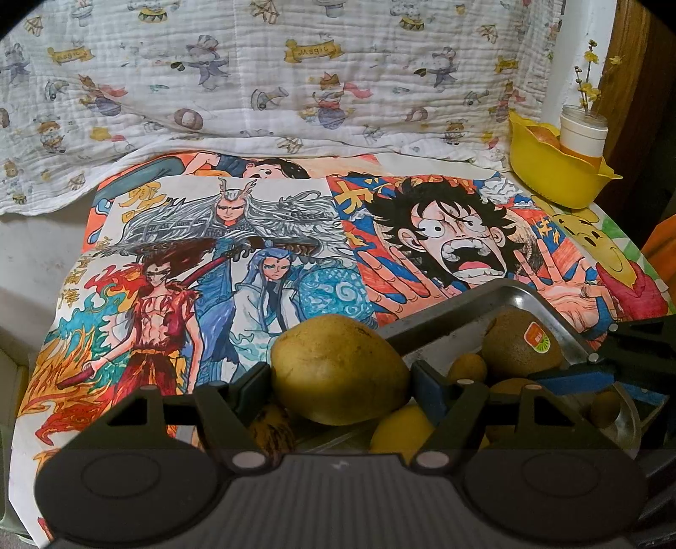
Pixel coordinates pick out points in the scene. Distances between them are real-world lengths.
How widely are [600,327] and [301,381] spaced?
0.291m

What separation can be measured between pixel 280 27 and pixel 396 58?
15.6cm

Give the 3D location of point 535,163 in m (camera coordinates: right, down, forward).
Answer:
(0.300, -0.200, 0.385)

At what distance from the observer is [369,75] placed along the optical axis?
0.337 m

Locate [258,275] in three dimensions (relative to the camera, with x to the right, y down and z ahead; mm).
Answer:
(-64, -14, 237)

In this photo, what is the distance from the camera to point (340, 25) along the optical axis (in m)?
0.274

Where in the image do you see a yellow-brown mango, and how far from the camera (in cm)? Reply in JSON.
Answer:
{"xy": [338, 372], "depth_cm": 13.0}

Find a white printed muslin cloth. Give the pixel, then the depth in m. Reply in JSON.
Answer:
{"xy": [254, 85], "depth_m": 0.306}

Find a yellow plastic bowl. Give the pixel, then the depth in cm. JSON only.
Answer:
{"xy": [549, 178], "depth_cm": 38.0}

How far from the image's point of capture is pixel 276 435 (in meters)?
0.137

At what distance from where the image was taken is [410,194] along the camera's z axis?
1.164 feet

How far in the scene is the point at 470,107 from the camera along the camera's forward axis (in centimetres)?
40.6

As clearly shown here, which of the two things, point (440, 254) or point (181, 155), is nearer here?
point (440, 254)

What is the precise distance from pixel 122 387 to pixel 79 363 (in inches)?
1.68

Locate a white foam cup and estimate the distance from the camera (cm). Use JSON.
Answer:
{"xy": [583, 131], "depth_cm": 31.1}

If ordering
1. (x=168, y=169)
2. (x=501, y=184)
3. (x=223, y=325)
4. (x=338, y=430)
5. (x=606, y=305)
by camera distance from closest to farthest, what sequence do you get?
(x=338, y=430)
(x=223, y=325)
(x=606, y=305)
(x=168, y=169)
(x=501, y=184)

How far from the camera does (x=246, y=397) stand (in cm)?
11.3

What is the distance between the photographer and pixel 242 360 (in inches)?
7.64

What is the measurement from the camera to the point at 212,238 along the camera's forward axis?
268mm

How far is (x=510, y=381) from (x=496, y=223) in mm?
245
